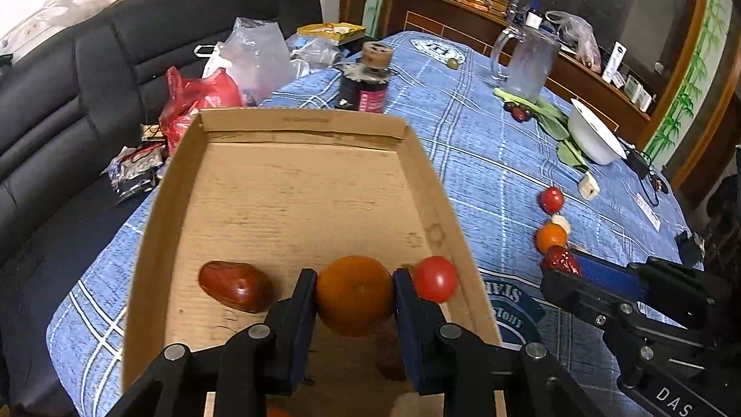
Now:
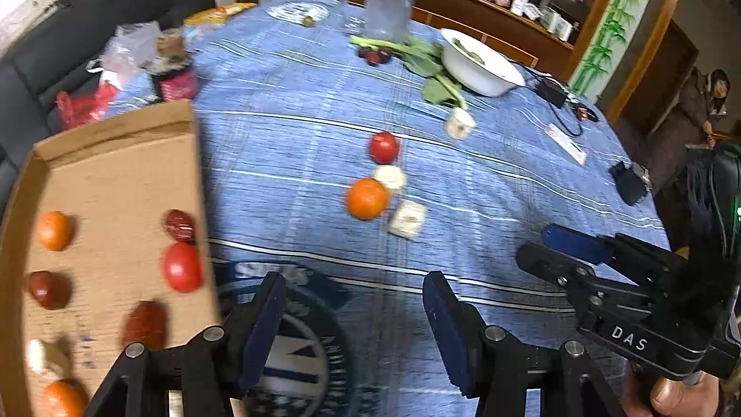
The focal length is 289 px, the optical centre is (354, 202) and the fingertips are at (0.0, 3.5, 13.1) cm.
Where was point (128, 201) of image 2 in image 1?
[339, 203]
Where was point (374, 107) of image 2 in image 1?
[533, 162]
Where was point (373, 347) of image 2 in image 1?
[557, 352]
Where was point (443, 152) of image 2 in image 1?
[583, 210]
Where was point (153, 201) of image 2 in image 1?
[373, 209]
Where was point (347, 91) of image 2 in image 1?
[510, 143]
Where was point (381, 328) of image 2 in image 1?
[560, 338]
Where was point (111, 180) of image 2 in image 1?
[308, 175]
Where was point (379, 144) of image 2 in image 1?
[553, 197]
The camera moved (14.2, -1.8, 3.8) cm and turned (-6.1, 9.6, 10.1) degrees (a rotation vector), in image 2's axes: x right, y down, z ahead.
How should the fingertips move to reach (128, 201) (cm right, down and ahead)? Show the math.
Same point in image 1: (339, 203)
Lens distortion: too large to triangulate
Depth: about 18.9 cm
Right of the camera: about -19.2 cm
Down from the camera: about -0.1 cm
From the fingertips = (right, down, depth) - fingertips = (-19.2, -0.1, 18.9) - (0.0, 3.5, 13.1) = (-19.2, -3.6, 5.8) cm
Would the fingertips close on that exact spot? no
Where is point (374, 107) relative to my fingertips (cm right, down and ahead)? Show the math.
Same point in image 1: (533, 162)
Lens distortion: too large to triangulate
Depth: about 30.4 cm
Right of the camera: about 2.2 cm
Down from the camera: about -10.4 cm
From the fingertips = (right, down, depth) - fingertips = (2.2, -10.4, 30.4) - (0.0, 3.5, 13.1) = (2.2, -13.9, 17.3) cm
Would the fingertips close on that exact spot? no
